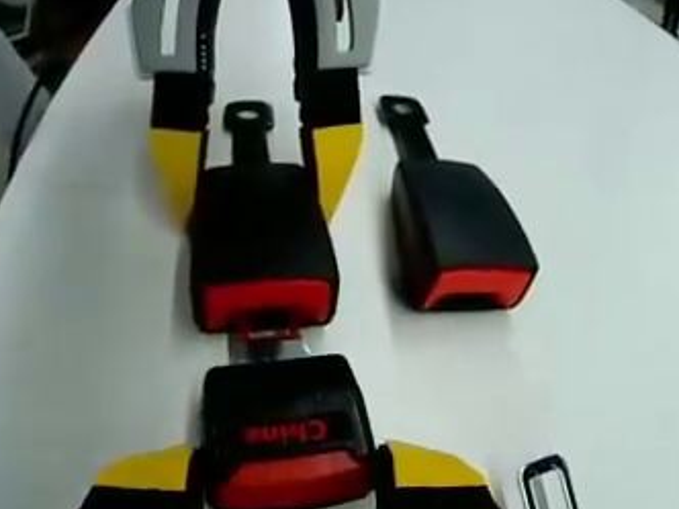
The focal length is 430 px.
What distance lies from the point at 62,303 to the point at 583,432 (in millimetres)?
233

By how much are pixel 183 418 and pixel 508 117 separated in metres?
0.293

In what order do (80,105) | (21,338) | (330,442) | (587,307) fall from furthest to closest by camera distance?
(80,105)
(587,307)
(21,338)
(330,442)

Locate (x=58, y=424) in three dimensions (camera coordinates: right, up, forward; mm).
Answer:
(-101, -65, 127)

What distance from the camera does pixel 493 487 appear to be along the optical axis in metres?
0.140

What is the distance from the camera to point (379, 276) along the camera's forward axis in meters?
0.192

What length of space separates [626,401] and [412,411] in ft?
0.375

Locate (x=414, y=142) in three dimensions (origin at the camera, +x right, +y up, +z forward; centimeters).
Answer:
(4.4, 6.4, 24.4)

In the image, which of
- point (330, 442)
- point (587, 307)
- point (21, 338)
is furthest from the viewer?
point (587, 307)

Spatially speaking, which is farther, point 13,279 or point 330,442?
point 13,279

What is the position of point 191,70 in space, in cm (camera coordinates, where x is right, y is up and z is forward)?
(-5.6, 7.2, 15.2)

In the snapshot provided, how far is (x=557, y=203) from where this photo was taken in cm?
24.6

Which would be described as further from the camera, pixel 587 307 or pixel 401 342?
pixel 587 307

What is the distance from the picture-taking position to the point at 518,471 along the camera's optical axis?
145 mm

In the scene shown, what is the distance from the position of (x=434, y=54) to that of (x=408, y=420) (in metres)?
0.315

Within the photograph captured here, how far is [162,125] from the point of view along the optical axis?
6.23 inches

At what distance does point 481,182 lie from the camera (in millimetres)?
198

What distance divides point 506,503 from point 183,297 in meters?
0.154

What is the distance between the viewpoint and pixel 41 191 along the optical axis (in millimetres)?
193

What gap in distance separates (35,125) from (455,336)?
28.5 centimetres

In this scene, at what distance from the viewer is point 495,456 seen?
0.485 feet

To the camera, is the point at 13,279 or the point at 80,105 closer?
the point at 13,279

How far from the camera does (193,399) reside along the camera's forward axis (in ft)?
0.476
